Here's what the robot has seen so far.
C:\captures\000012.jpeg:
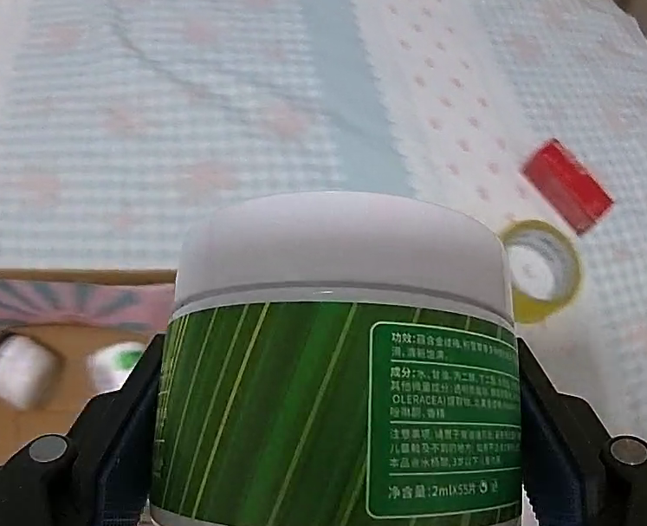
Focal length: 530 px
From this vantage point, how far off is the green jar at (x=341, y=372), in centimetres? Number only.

7.6

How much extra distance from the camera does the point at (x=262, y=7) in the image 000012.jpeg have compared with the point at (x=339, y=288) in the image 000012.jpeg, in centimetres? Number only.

55.9

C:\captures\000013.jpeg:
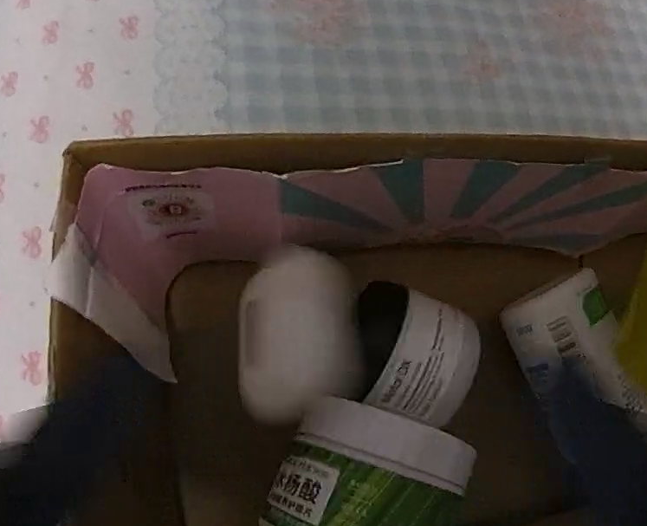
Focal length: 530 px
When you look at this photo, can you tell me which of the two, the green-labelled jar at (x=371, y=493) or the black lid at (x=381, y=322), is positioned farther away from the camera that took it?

black lid

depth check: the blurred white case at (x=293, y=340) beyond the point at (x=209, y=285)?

no

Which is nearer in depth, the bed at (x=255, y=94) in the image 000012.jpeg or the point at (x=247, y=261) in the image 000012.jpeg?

point at (x=247, y=261) in the image 000012.jpeg

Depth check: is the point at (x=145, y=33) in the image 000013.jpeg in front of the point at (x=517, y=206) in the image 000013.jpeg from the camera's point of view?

no

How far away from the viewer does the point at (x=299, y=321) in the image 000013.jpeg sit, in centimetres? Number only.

18.7

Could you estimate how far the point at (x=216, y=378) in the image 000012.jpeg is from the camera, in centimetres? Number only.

8.2

